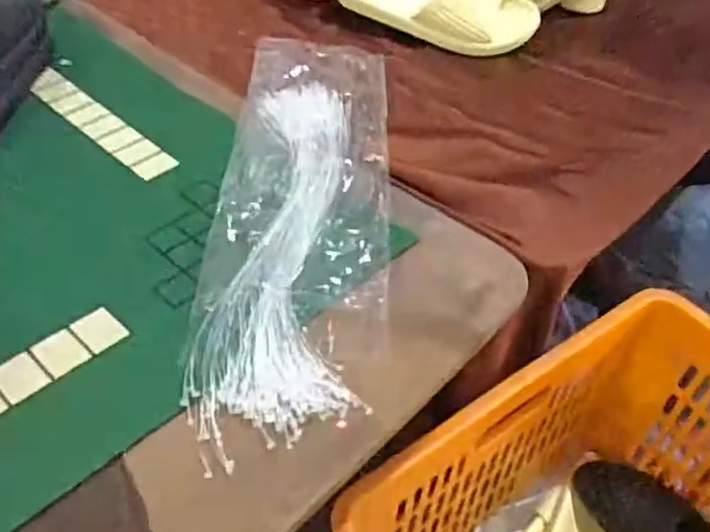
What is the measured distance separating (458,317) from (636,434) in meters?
0.486

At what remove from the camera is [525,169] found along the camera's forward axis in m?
0.728

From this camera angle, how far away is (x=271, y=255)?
562 mm

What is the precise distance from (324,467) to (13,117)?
1.818 feet

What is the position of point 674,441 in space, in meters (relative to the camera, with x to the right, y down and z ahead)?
(0.406, 0.224, 0.812)

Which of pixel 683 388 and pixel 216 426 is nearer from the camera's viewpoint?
pixel 216 426

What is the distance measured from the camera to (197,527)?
41.0 centimetres

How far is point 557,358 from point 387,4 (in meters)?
0.530

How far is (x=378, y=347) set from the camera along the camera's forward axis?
498 mm

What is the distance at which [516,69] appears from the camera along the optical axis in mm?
841

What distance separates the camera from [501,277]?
561 mm

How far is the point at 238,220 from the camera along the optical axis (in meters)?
0.605

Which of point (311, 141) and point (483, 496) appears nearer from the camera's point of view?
point (311, 141)

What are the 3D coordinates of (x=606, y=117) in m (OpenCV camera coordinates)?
(0.282, -0.167, 0.735)

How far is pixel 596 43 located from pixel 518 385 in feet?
2.019

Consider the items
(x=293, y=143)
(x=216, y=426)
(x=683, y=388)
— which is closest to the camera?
(x=216, y=426)

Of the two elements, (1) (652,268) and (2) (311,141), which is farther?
(1) (652,268)

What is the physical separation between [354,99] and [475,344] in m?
0.357

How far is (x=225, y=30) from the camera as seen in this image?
0.919 meters

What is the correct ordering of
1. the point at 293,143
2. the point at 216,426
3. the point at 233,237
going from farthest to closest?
the point at 293,143 → the point at 233,237 → the point at 216,426

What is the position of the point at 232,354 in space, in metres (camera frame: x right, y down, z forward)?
(-0.089, 0.065, 0.491)

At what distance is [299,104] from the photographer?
0.743 m

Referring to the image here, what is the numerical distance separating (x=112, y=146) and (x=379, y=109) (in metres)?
0.283
